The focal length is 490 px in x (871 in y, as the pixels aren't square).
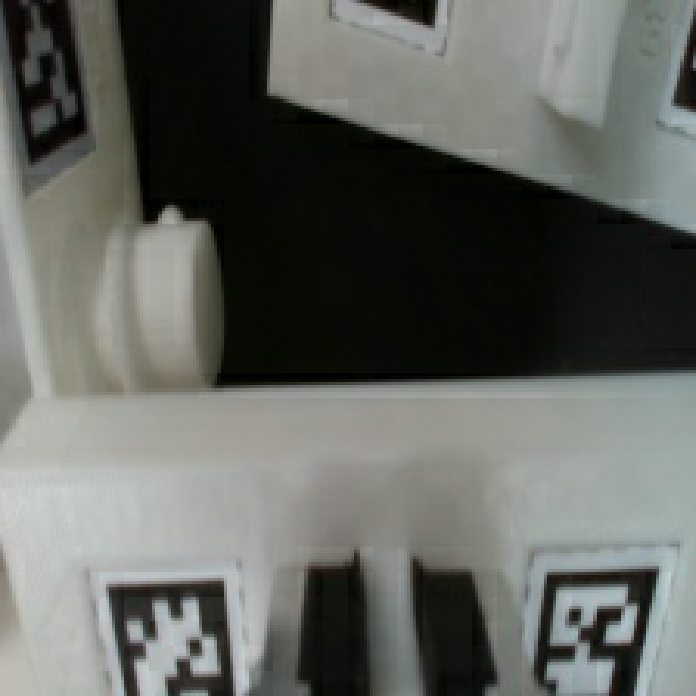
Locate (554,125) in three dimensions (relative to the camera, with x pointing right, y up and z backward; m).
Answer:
(0.045, 0.027, -0.110)

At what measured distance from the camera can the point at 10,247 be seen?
87 mm

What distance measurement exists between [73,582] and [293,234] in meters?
0.074

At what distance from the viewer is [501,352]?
0.455 feet

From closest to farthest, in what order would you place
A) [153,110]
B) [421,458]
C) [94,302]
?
[421,458]
[94,302]
[153,110]

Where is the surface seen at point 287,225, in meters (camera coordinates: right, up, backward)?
(-0.018, 0.018, -0.132)

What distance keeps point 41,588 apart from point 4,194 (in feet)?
0.129

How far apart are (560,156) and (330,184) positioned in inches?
2.19

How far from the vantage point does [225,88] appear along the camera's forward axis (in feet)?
0.406

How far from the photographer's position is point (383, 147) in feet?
0.415

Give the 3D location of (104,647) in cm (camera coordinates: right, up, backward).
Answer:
(-3.9, -2.7, -7.7)

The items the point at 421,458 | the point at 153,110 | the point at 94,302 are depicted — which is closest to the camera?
the point at 421,458

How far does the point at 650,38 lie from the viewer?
0.345 feet

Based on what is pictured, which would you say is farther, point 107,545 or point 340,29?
point 340,29

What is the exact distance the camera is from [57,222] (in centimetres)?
9.6

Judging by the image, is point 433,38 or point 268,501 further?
point 433,38

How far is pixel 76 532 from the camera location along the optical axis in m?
0.071

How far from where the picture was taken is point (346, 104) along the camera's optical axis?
0.366 feet

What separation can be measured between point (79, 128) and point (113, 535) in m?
0.057

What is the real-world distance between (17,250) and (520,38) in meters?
0.102

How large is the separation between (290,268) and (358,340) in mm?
22

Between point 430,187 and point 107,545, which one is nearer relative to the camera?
point 107,545

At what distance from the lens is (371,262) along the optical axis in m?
0.134
